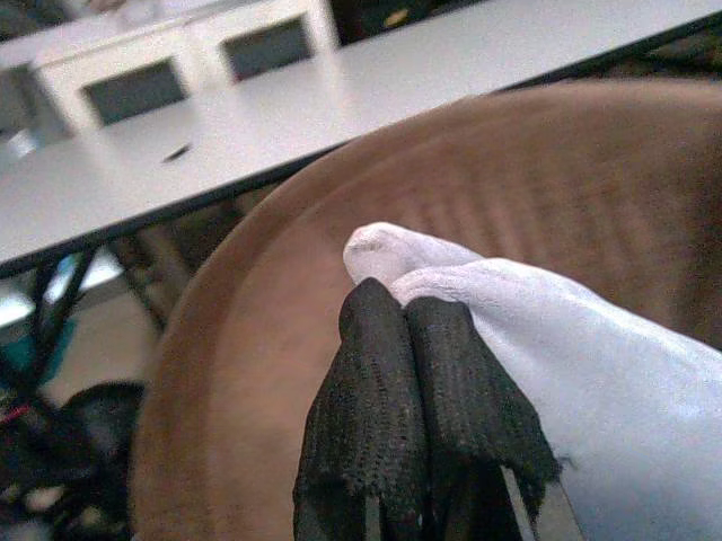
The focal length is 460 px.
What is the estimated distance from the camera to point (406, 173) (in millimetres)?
500

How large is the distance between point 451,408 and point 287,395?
0.362 m

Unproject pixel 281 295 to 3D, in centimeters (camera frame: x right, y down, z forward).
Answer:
(-7.7, 2.0, 43.4)

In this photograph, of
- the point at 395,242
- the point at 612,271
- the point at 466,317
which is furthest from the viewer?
the point at 612,271

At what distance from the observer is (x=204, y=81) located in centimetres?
108.8

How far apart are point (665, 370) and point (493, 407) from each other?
57 millimetres

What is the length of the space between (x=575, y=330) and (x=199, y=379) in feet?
1.136

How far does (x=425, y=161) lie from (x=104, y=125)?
906mm

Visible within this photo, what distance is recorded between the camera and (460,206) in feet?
1.618

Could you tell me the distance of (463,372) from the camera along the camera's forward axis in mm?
66

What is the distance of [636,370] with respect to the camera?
0.096 m

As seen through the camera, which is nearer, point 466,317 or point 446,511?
point 446,511

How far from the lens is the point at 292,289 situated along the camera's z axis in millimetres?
440

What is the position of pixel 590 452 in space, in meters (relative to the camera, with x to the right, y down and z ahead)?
(0.049, 0.038, 0.098)

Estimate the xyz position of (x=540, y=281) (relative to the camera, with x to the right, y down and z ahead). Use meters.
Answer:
(0.037, 0.001, 0.095)

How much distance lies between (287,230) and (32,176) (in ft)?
2.210

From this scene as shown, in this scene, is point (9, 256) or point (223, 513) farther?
point (9, 256)

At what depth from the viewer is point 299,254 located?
0.458 metres

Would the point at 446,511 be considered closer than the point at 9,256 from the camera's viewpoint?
Yes

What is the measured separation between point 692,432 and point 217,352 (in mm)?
357

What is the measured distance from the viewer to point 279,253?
0.453m

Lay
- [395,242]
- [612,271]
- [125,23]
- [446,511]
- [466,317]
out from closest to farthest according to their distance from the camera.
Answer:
[446,511]
[466,317]
[395,242]
[612,271]
[125,23]

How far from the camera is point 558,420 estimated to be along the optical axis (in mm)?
99
